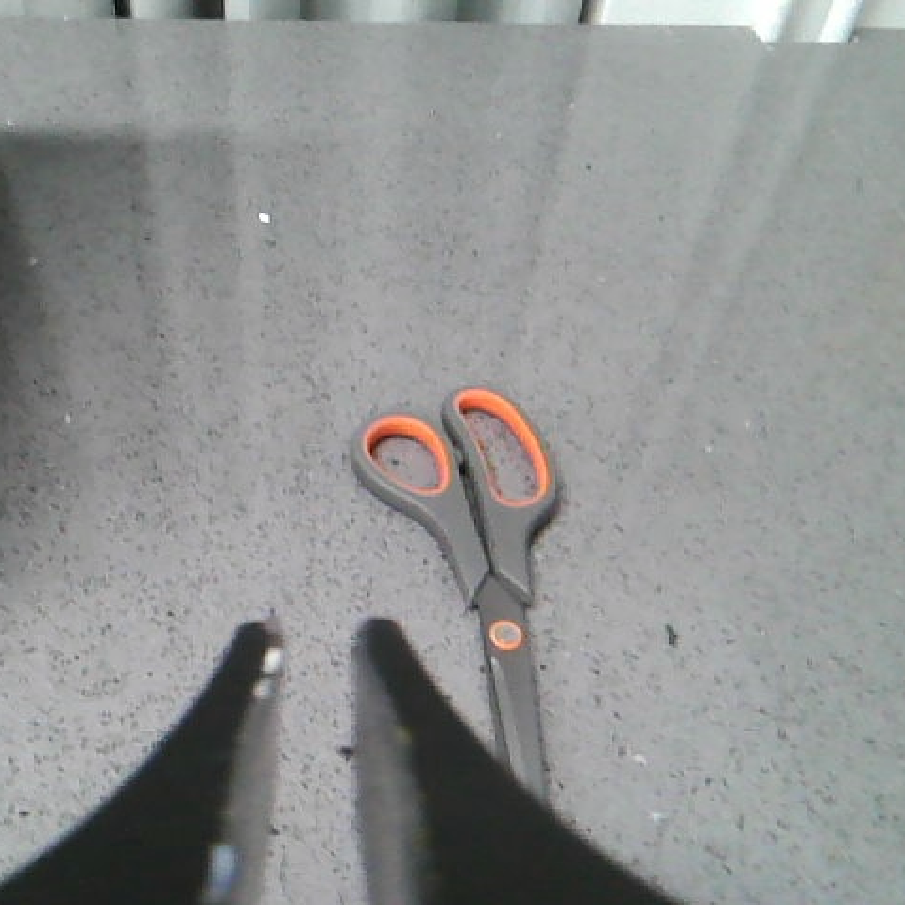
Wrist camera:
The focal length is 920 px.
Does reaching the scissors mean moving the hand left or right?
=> right
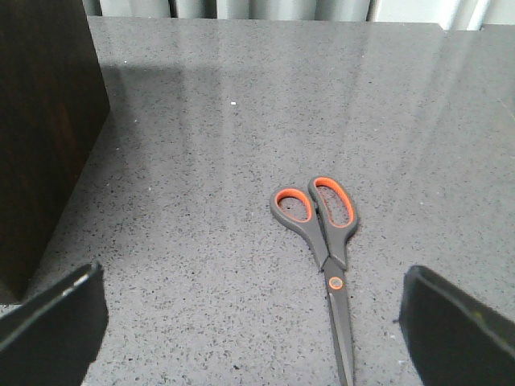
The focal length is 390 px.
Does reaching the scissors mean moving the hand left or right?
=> right
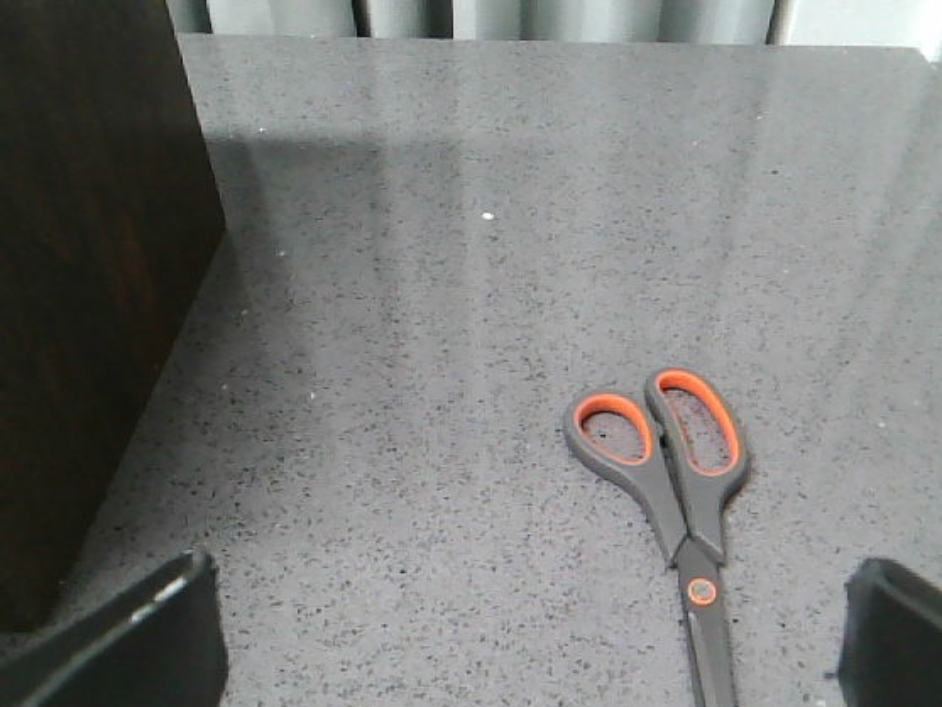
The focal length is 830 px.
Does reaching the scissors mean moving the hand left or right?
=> right
